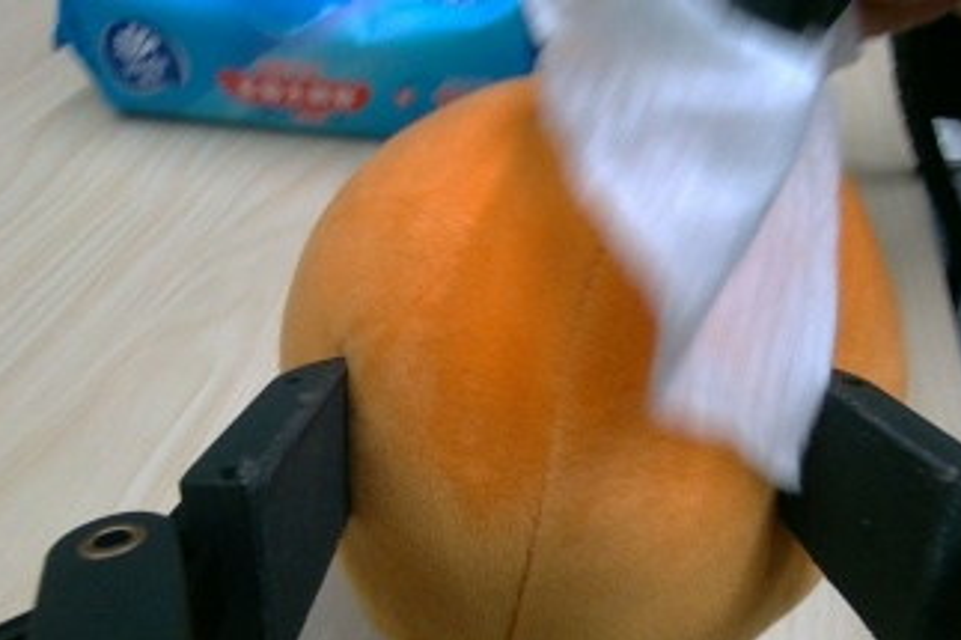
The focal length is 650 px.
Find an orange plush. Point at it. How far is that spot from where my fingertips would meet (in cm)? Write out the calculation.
Where the fingertips would meet: pixel (560, 400), depth: about 11.4 cm
Orange plush: pixel (572, 558), depth: about 7.6 cm
Ahead = object depth - fingertip depth = 7.6 - 11.4 = -3.8 cm
Right of the fingertips: about -0.2 cm
Down from the fingertips: about 1.6 cm
Total distance = sqrt(ahead^2 + right^2 + down^2) = sqrt((-3.8)^2 + (-0.2)^2 + 1.6^2) = 4.1 cm
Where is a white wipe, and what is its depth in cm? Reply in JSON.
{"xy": [688, 114], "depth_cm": 9.2}
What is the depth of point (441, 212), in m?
0.088
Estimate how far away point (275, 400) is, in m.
0.079
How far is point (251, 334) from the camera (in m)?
0.209
